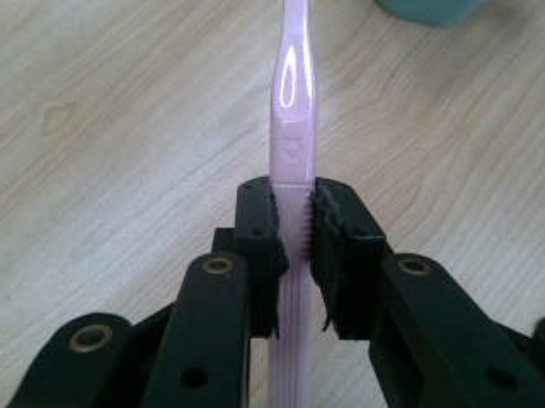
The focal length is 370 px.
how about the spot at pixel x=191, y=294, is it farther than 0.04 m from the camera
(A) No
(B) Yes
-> (B)
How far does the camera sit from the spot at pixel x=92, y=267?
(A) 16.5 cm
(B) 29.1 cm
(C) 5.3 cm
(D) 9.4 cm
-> (A)
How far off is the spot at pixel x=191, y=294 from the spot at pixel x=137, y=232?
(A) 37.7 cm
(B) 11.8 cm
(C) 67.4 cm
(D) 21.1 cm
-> (B)
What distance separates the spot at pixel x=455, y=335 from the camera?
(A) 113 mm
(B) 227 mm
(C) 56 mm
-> (C)
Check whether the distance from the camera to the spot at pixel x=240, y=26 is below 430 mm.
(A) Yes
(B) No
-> (A)
